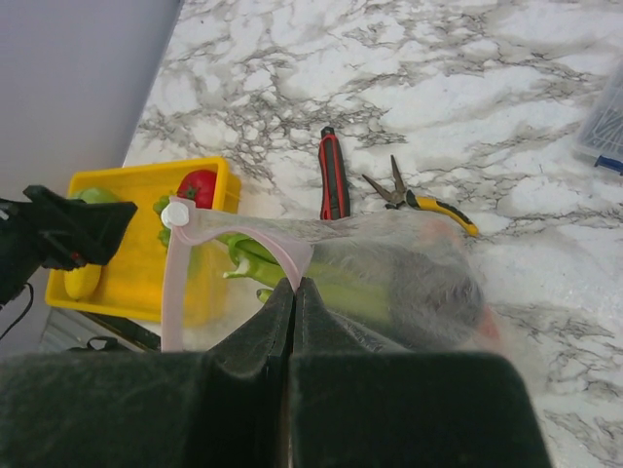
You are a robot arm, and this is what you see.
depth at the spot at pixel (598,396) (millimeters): 361
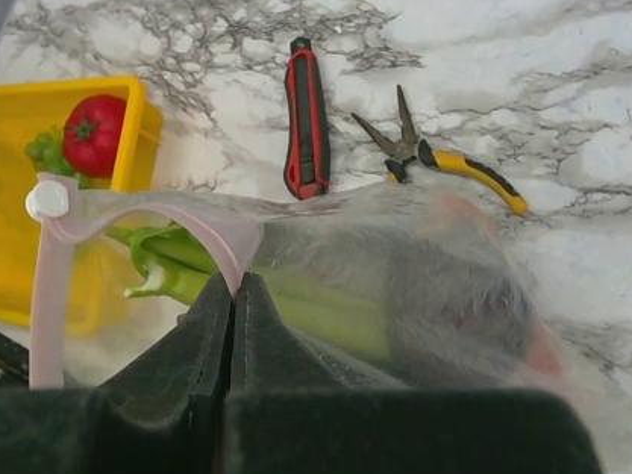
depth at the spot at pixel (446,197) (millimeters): 469
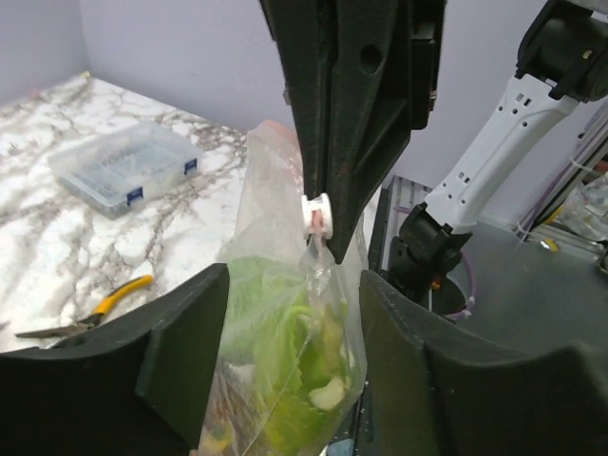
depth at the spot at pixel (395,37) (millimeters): 139
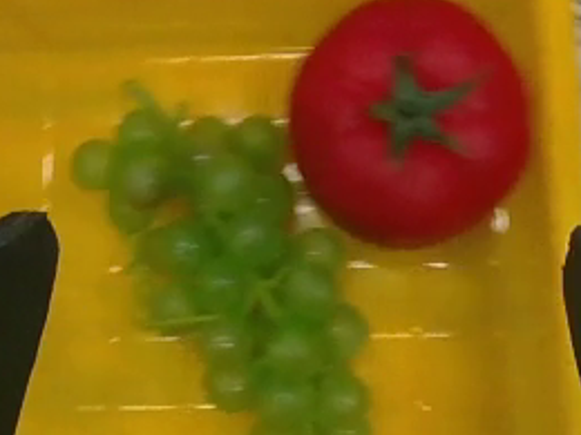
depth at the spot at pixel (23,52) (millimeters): 336
